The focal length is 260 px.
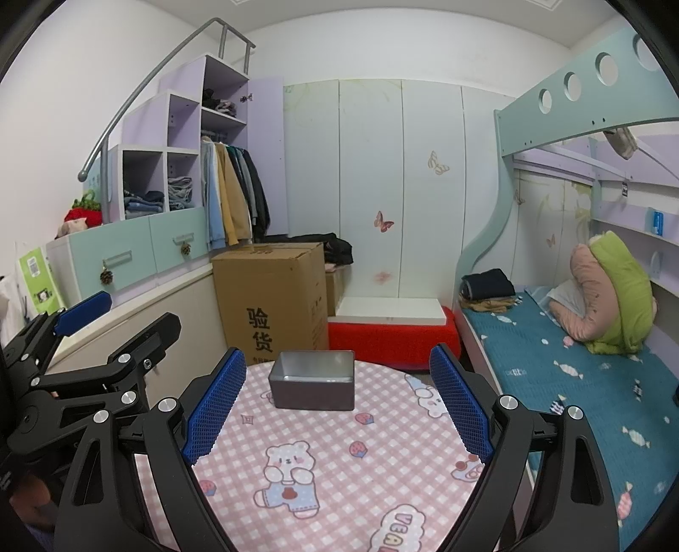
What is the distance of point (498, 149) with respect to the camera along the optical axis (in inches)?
50.52

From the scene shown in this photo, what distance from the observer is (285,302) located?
42.29 inches

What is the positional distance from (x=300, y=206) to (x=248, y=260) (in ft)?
2.527

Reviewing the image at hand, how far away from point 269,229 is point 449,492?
168.3cm

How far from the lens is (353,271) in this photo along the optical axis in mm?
1758

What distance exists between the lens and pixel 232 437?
354 mm

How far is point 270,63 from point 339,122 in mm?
761

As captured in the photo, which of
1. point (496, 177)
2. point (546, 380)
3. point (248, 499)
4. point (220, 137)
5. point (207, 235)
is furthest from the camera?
point (220, 137)

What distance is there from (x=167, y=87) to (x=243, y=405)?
163.9cm

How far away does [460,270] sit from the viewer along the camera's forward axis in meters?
1.577

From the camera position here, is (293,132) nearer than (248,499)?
No

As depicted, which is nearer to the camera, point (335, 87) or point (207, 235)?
point (207, 235)

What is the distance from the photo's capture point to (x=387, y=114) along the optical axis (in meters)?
1.387

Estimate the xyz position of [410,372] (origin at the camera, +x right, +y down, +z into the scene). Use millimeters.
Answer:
(477, 564, 1544)

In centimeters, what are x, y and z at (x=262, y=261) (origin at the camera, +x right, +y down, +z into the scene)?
(-29.1, -8.5, 102.7)

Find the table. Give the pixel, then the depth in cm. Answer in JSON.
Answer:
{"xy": [339, 480], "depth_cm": 28.5}

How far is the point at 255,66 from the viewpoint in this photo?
1387 mm

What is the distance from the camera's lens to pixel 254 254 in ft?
3.621
